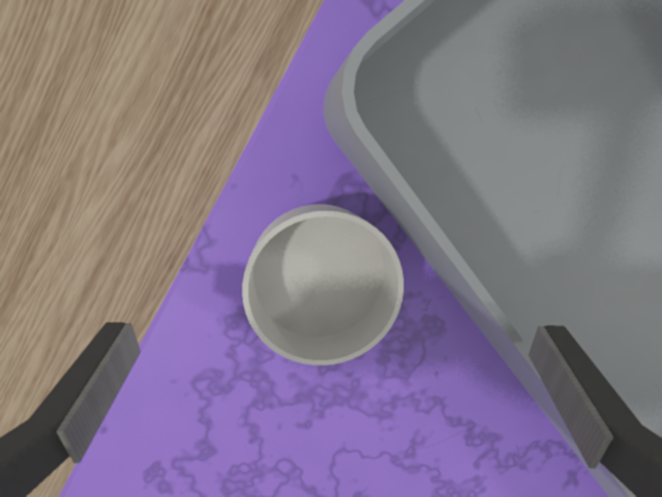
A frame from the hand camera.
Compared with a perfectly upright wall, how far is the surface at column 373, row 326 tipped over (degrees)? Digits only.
2
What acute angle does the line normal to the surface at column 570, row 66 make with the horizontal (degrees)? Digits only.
90
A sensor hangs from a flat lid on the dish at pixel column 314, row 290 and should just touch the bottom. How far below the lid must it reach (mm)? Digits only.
17
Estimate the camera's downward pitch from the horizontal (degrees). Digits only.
75
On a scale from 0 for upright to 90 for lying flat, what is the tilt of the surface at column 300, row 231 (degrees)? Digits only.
90
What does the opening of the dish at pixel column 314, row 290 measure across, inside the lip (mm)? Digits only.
48
